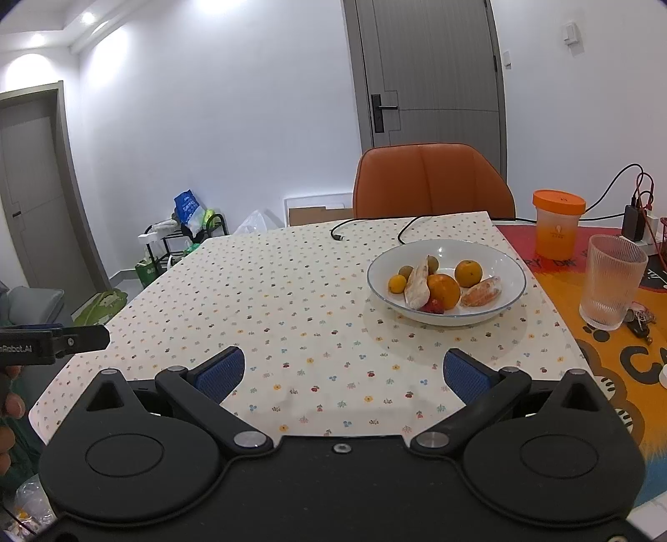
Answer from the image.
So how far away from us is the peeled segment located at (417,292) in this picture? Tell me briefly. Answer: Close to 35.3 centimetres.
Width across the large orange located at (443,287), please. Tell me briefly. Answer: 4.6 centimetres, roughly.
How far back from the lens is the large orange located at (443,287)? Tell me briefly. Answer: Estimated at 35.0 centimetres.
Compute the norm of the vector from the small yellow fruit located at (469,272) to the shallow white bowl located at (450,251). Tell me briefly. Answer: Roughly 7.8 centimetres in a straight line.
